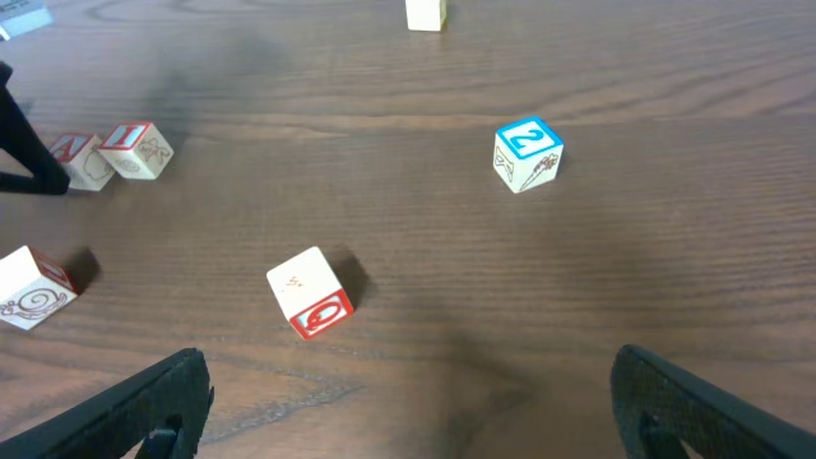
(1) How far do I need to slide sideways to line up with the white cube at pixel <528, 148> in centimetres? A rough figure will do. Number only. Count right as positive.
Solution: 7
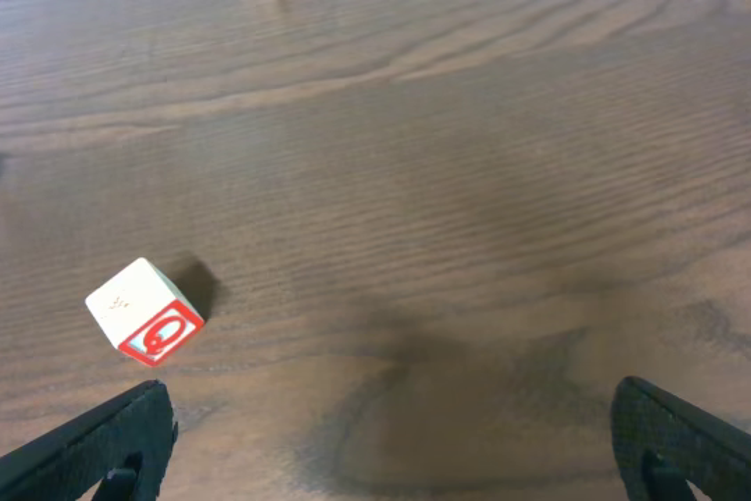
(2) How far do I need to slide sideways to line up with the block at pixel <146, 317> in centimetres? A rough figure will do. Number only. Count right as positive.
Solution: -10
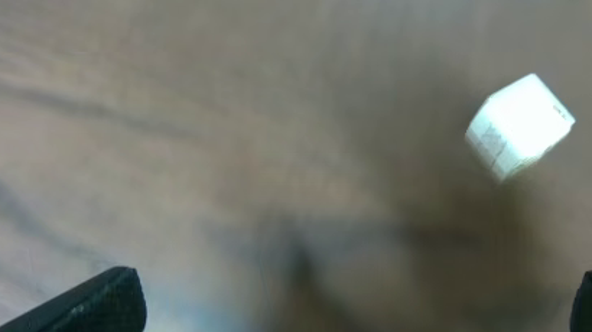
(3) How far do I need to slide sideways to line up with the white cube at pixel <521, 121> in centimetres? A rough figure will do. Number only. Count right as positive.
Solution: 8
